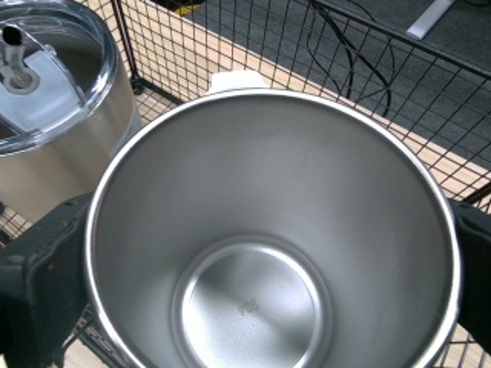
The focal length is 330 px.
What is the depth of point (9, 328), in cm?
5.6
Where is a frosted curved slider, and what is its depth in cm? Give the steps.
Pixel: (34, 111)
Edges: (1, 113), (65, 77)
Size in the image = √((65 − 1)² + (113 − 77)²) = 73 px
Real size ≈ 2.8 cm
Distance = focal length × real size ÷ size in the image = 330 × 2.8 ÷ 73 = 12.7 cm
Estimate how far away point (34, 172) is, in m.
0.131
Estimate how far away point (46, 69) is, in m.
0.141
